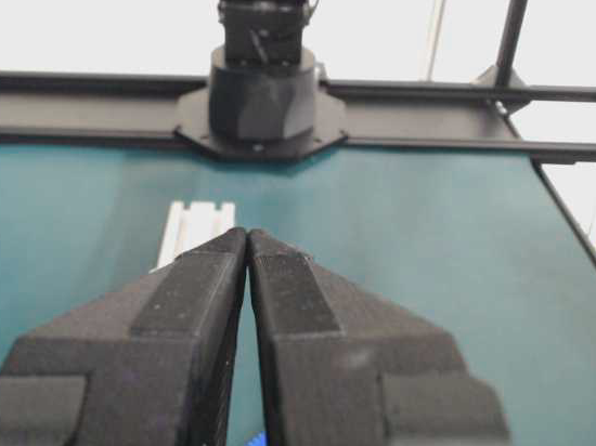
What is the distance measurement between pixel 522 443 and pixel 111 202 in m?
0.454

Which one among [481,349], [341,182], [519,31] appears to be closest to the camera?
[481,349]

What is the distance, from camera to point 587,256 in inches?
25.98

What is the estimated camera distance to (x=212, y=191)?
2.429ft

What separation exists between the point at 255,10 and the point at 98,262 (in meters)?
0.323

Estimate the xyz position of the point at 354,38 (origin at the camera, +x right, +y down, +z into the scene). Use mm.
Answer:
(106, -345, 1290)

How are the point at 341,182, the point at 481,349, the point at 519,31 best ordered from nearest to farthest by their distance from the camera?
the point at 481,349 → the point at 341,182 → the point at 519,31

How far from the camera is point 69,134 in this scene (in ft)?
2.707

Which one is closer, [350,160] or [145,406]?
[145,406]

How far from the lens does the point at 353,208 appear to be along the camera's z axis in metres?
0.721

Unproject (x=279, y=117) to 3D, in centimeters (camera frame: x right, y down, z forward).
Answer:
(-2.2, -12.3, 80.4)

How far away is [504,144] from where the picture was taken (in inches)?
33.74

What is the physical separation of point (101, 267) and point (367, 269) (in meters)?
0.239

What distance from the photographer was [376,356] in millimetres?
92

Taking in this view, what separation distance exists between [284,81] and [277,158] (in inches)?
3.45

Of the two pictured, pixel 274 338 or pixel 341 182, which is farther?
pixel 341 182

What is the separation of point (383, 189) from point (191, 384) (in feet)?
2.242

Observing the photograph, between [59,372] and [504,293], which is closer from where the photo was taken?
[59,372]

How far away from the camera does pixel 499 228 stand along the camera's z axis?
2.289 ft

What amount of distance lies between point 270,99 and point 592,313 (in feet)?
1.335

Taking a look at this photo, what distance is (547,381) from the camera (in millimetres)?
514

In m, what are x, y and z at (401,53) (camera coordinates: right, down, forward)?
(0.196, -0.322, 1.316)

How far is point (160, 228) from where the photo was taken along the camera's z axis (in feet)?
2.192
